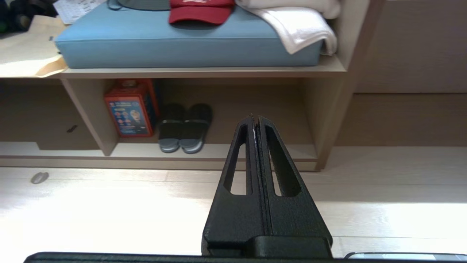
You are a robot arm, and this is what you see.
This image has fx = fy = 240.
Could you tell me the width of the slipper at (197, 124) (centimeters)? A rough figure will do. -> ~10 cm.
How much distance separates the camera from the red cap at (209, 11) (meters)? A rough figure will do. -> ~0.64 m.
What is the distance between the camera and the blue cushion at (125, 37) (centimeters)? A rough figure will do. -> ~62 cm.
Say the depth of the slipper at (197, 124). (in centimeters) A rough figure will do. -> ~97 cm.
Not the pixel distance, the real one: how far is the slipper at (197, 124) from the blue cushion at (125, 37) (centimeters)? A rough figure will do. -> ~43 cm.
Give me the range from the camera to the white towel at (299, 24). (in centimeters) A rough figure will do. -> ~60 cm.
